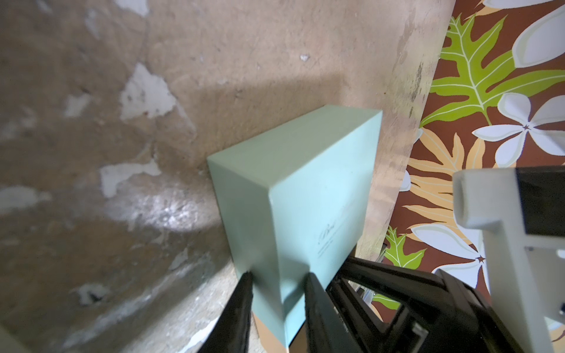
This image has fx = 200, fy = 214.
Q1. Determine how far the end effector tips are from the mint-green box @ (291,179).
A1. My estimate: 0.058 metres.

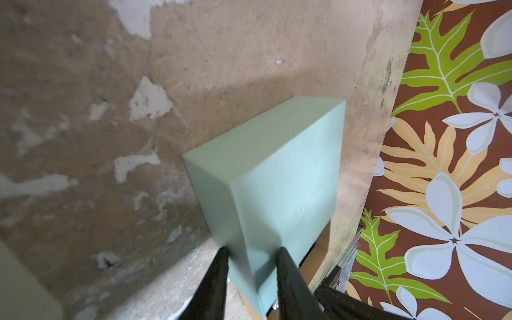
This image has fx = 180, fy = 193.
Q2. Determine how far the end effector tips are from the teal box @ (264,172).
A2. My estimate: 0.053 metres.

